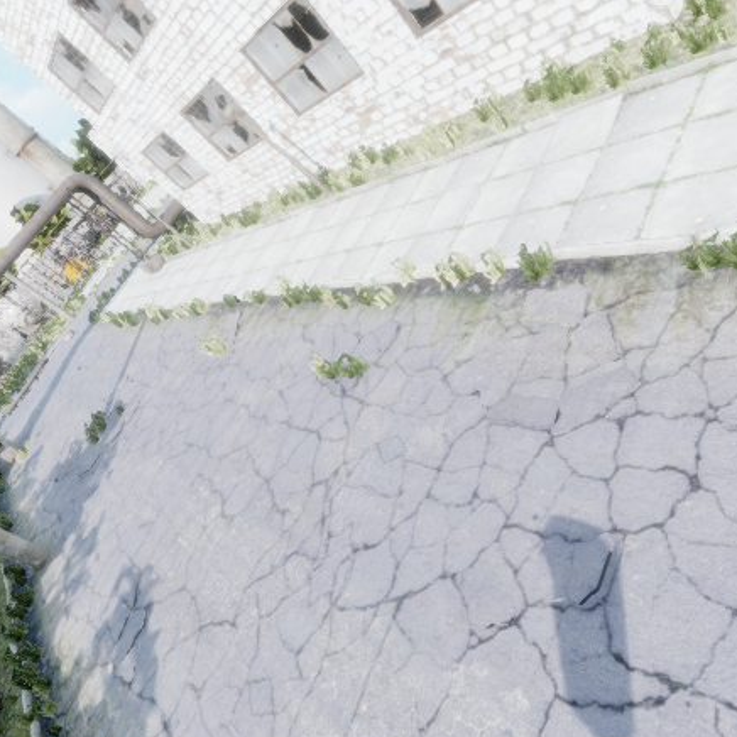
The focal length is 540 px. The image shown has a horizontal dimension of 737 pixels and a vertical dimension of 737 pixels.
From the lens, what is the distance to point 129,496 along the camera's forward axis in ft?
37.4

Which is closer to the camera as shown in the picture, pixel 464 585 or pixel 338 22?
pixel 464 585

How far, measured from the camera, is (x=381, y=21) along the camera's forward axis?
10432mm

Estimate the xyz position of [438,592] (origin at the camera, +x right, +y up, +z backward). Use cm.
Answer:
(63, -211, -529)

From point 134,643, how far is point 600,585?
692 cm

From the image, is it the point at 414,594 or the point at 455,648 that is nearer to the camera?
the point at 455,648

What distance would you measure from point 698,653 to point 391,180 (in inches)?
400

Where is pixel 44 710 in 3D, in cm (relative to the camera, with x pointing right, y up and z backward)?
(-511, -538, -823)

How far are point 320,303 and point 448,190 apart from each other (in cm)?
320

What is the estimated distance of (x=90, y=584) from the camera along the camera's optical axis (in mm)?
10152

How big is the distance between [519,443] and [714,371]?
1.76 meters

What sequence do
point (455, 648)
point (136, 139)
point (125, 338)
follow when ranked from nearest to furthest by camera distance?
point (455, 648)
point (136, 139)
point (125, 338)

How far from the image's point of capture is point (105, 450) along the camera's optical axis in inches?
561

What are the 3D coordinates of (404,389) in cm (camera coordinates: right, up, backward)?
(45, -27, -739)

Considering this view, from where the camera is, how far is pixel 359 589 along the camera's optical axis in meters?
5.91

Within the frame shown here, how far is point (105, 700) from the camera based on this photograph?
766cm

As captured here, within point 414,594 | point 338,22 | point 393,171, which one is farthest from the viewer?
point 393,171

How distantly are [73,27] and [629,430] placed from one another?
1831 cm

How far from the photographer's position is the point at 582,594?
4414 millimetres

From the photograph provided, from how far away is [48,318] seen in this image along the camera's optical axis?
150 feet

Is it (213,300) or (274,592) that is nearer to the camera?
(274,592)

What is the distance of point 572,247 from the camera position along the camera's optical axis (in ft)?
21.9

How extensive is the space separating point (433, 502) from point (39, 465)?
17369 mm
